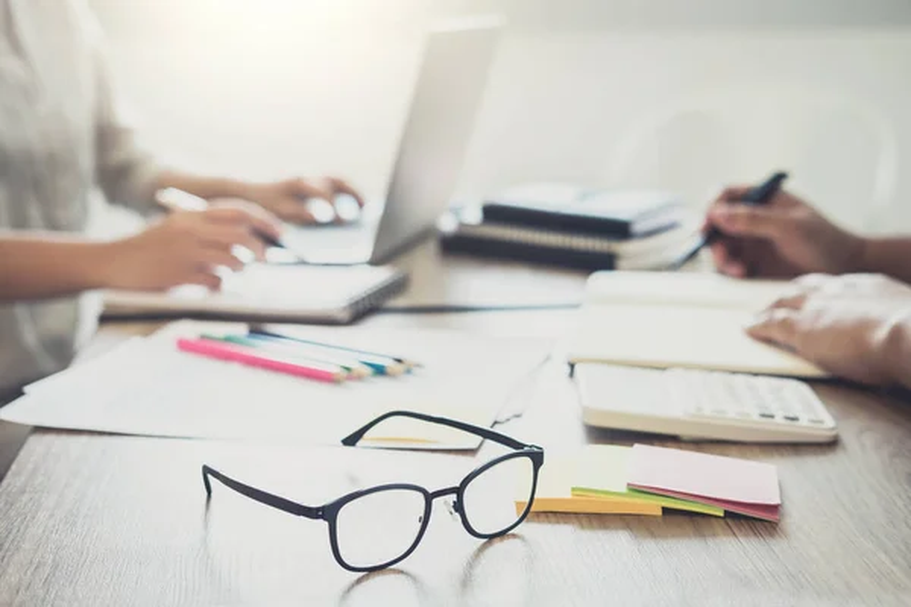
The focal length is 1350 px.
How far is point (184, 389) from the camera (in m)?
0.803
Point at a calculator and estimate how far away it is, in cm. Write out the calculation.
Pixel: (702, 405)
Endpoints: (580, 390), (832, 421)
Span in the image = sqrt((832 - 580)^2 + (421 - 390)^2) = 254 px
True span ≈ 14.2 cm
Distance from the camera = focal length * true span / span in the image = 1350 * 14.2 / 254 = 75.5 cm
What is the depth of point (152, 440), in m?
0.743
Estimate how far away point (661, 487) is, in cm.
67.7
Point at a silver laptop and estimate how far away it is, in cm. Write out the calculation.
Pixel: (416, 152)
Endpoints: (346, 264), (495, 18)
Span in the image = sqrt((495 - 346)^2 + (264 - 18)^2) = 288 px
True span ≈ 23.0 cm
Distance from the camera = focal length * true span / span in the image = 1350 * 23.0 / 288 = 107.8 cm
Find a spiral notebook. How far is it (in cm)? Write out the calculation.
Pixel: (269, 295)
Endpoints: (105, 307), (403, 286)
Span in the image = sqrt((403 - 105)^2 + (307 - 286)^2) = 299 px
True span ≈ 21.1 cm
Distance from the camera = focal length * true span / span in the image = 1350 * 21.1 / 299 = 95.3 cm
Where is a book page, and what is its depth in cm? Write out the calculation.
Pixel: (679, 340)
Endpoints: (579, 328), (825, 374)
Span in the image = sqrt((825 - 579)^2 + (374 - 328)^2) = 250 px
True span ≈ 15.7 cm
Distance from the camera = focal length * true span / span in the image = 1350 * 15.7 / 250 = 84.8 cm
